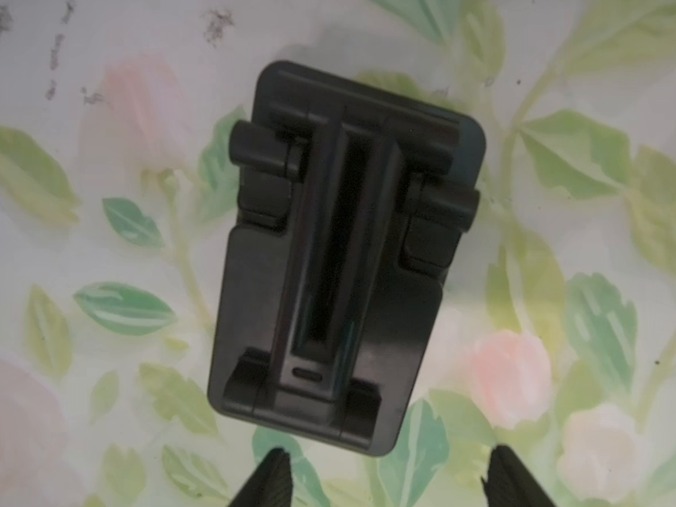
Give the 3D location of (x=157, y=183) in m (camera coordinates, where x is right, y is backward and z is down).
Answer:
(-0.059, -0.138, -0.022)

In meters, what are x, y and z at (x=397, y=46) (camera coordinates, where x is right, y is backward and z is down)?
(0.018, -0.111, -0.057)

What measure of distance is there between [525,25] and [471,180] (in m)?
0.04

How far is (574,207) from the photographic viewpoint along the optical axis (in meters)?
0.12

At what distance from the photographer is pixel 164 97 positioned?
12.9cm

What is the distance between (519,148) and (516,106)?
0.039ft

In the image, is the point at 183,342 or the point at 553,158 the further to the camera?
the point at 183,342

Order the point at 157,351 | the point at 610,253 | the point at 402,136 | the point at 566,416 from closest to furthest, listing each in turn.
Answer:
the point at 402,136 < the point at 610,253 < the point at 566,416 < the point at 157,351

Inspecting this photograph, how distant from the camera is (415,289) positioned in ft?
0.38

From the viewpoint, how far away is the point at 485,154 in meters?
0.12

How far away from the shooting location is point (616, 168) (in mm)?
110

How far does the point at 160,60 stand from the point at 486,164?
4.16 inches

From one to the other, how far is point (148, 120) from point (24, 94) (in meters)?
0.04

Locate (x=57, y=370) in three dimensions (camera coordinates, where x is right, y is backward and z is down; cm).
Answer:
(-10.9, -17.0, 4.3)

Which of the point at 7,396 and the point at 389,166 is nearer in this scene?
the point at 389,166

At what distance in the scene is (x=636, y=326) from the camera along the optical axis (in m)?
0.12

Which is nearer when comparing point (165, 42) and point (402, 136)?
point (402, 136)

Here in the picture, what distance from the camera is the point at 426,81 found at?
0.369ft

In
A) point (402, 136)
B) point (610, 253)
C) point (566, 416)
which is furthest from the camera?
point (566, 416)

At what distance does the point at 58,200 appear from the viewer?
0.15 meters

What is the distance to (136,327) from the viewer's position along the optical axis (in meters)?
0.16

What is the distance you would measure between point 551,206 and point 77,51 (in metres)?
0.16

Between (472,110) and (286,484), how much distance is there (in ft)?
0.34
